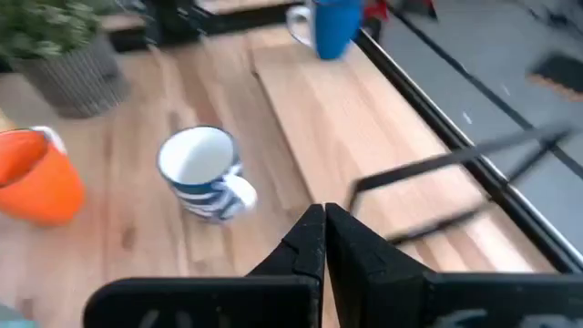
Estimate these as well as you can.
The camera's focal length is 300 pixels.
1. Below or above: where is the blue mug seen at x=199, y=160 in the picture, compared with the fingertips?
above
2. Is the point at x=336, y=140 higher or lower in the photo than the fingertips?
higher
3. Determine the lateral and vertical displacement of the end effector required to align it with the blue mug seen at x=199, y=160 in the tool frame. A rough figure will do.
left 12 centimetres; down 6 centimetres
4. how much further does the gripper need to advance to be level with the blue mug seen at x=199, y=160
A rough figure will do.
approximately 23 centimetres
